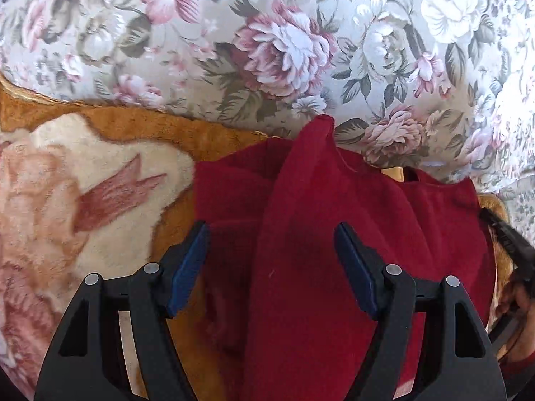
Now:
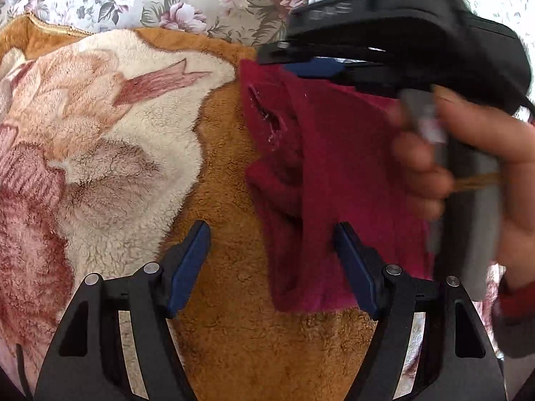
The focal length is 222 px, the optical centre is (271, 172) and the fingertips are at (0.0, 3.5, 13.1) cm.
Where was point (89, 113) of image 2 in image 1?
[53, 240]
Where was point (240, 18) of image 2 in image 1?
[199, 90]
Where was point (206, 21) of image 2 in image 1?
[160, 94]
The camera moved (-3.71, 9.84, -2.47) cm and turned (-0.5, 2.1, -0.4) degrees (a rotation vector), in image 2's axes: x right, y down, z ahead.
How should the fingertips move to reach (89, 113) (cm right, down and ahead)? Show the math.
In image 1: (53, 240)
Lens distortion: too large to triangulate
Depth ~ 12.5 cm
Right of the camera ~ -14.2 cm
Down from the camera ~ -4.6 cm
Offset = (right, down, depth) - fingertips = (-14.2, -4.6, 12.5) - (0.0, 3.5, 13.1) = (-14.2, -8.1, -0.6) cm
If I closed now, would that point be between the fingertips? no
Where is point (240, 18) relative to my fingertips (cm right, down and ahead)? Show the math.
In image 1: (199, 90)
Lens distortion: too large to triangulate
Depth ~ 20.7 cm
Right of the camera ~ -3.5 cm
Down from the camera ~ -17.6 cm
Offset = (right, down, depth) - fingertips = (-3.5, -17.6, 20.7) - (0.0, 3.5, 13.1) = (-3.5, -21.1, 7.6) cm
If I closed now, would that point be between the fingertips? no
